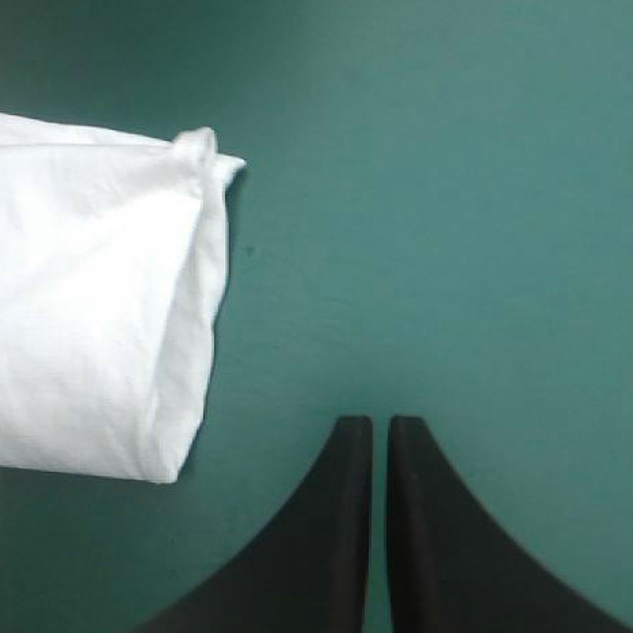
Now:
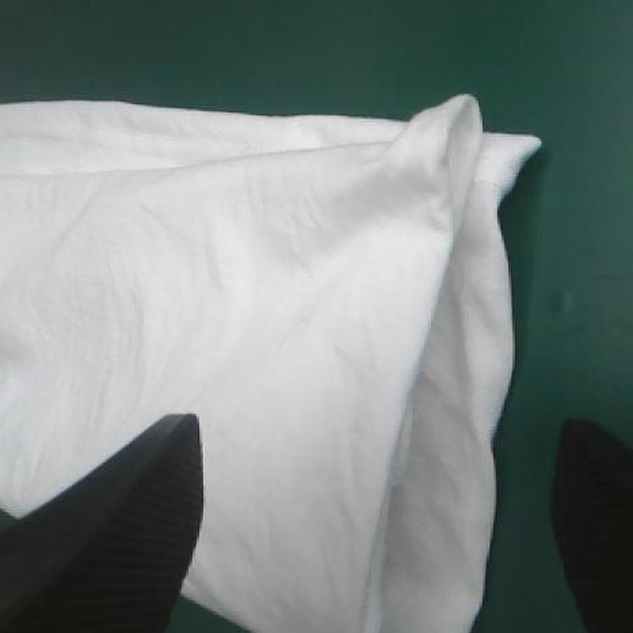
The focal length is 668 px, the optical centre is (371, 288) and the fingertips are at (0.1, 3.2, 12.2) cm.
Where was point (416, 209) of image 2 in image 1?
[181, 185]
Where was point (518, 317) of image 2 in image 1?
[229, 258]
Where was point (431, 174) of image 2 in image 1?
[194, 165]
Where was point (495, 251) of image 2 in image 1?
[220, 216]
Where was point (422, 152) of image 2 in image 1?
[190, 153]
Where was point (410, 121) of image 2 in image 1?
[174, 137]
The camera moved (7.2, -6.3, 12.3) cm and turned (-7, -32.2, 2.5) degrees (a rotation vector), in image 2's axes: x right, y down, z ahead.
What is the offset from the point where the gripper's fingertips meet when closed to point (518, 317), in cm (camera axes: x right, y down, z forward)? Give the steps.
Match in image 1: (229, 258)
Lens distortion: small
Without the rotation = (229, 258) rotated by (7, 32.2, -2.5) degrees = (615, 168)
Parallax in y = 168 - 317 = -149 px
Pixels from centre = 168 - 288 = -120 px
Depth = (focal length × move down - pixels from centre × move ahead) / parallax = (668 × (-6.3) - (-120) × 12.3) / (-149) = (-4208.4 - (-1476)) / (-149) = -2732.4 / (-149) = 18.3 cm
Right of the camera = (x - centre x) × depth / focal length = (518 - 371) × 18.3 / 668 = 4.0 cm
Down from the camera = (y - centre y) × depth / focal length = (317 - 288) × 18.3 / 668 = 0.8 cm
From the fingertips = (right, down, depth) - fingertips = (4.0, 0.8, 18.3) - (0.1, 3.2, 12.2) = (3.9, -2.4, 6.1) cm
Between the fingers? no
